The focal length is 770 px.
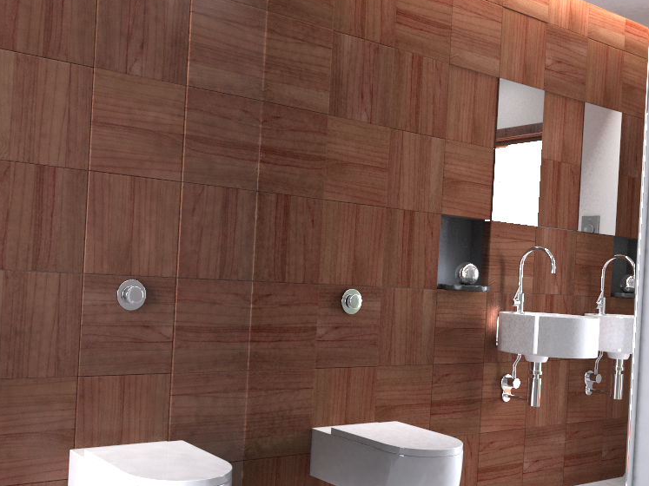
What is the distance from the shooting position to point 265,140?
270 centimetres

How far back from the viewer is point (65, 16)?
2314mm

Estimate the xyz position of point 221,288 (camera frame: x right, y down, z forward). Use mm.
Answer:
(-355, 156, 2624)

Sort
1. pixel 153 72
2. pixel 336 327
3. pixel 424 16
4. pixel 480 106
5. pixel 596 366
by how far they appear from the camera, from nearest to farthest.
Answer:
pixel 596 366, pixel 480 106, pixel 424 16, pixel 336 327, pixel 153 72

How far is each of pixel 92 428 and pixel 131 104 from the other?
1026mm

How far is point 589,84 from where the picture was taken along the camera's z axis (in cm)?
169

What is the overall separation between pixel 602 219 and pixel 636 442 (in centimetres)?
46

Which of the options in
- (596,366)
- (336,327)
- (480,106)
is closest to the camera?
(596,366)

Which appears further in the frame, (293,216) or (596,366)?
(293,216)

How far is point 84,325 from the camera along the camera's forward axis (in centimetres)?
234

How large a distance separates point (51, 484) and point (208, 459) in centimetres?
51

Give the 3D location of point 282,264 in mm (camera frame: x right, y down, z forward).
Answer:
(-139, 71, 2563)

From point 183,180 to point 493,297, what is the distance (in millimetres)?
1155

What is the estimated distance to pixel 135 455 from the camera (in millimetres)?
2184

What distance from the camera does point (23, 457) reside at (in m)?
2.22

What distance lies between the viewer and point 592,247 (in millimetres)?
1654

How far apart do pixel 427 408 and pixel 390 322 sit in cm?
26

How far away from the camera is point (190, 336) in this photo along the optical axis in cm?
255

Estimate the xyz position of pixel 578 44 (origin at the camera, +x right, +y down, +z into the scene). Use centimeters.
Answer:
(55, -43, 172)

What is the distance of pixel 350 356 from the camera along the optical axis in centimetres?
225

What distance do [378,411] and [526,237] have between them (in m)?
0.68

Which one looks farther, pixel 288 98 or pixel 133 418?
pixel 288 98

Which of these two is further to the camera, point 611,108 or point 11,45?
point 11,45
